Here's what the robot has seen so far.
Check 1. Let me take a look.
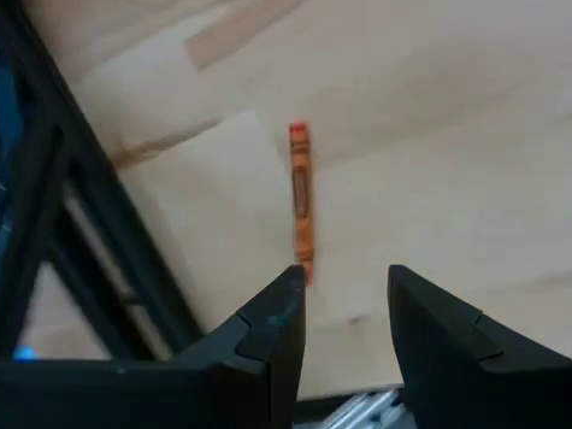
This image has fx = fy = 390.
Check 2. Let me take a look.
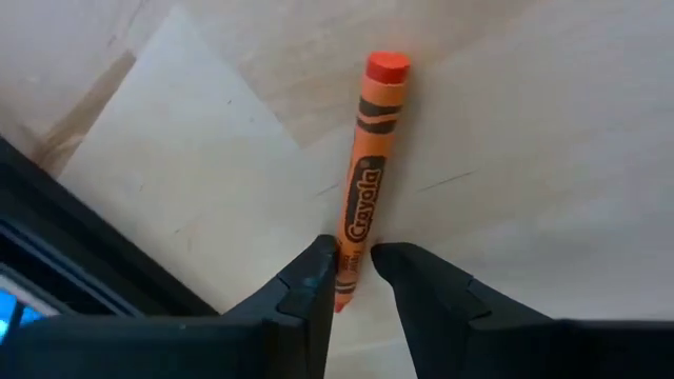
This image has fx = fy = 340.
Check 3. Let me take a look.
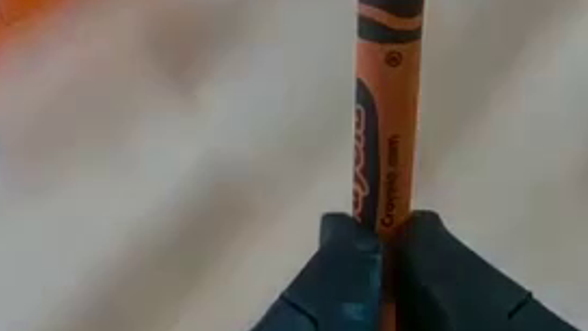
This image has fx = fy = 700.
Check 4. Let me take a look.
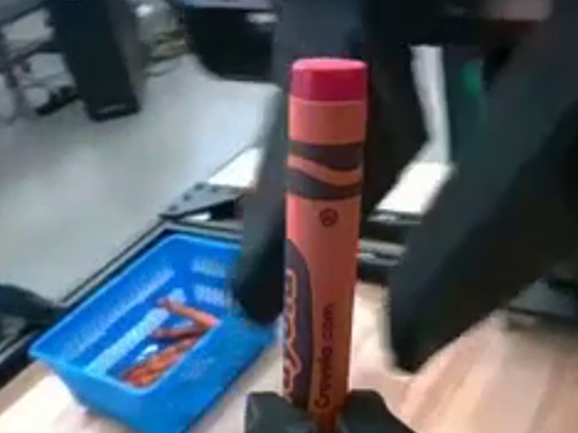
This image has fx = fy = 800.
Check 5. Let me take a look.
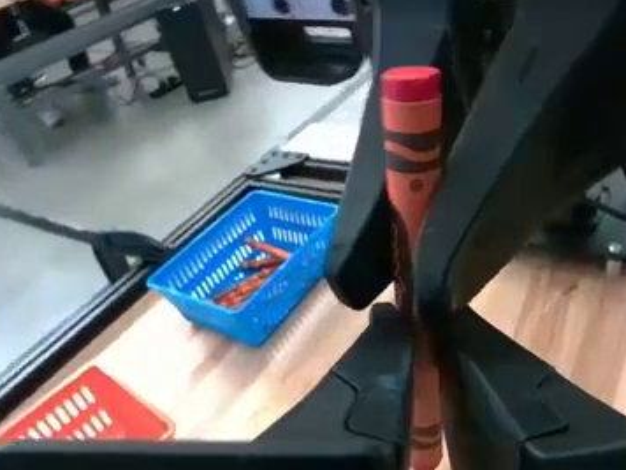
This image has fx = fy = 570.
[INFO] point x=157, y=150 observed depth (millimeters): 3237
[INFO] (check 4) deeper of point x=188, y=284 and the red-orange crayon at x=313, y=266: point x=188, y=284
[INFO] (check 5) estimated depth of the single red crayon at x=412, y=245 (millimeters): 90
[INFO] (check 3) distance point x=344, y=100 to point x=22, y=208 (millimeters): 145
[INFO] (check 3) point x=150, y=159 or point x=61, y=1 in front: point x=150, y=159
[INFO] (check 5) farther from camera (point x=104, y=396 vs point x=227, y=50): point x=227, y=50
